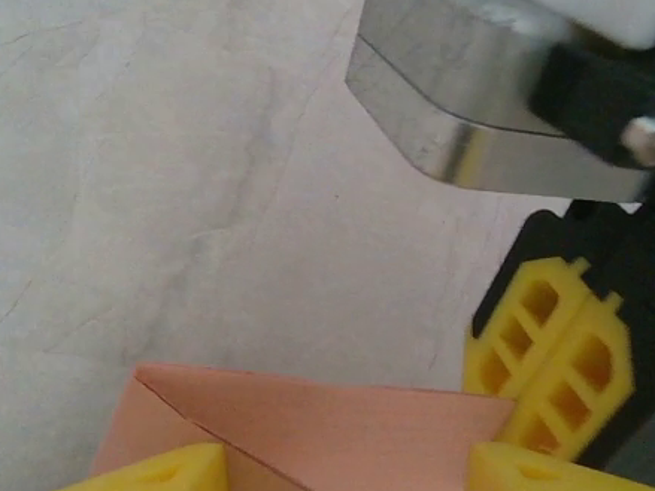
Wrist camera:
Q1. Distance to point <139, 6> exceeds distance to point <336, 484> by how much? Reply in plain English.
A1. Measured from the camera, point <139, 6> sits behind point <336, 484> by 12.9 cm.

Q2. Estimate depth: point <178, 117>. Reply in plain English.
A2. The depth of point <178, 117> is 23.8 cm.

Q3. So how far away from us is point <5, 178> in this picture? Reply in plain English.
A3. Measured from the camera, point <5, 178> is 19.3 cm away.

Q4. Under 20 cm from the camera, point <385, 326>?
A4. no

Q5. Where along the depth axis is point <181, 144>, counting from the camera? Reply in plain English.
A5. The camera sees point <181, 144> at a depth of 23.4 cm.

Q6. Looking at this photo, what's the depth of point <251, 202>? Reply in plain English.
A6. From the lens, point <251, 202> is about 23.9 cm away.

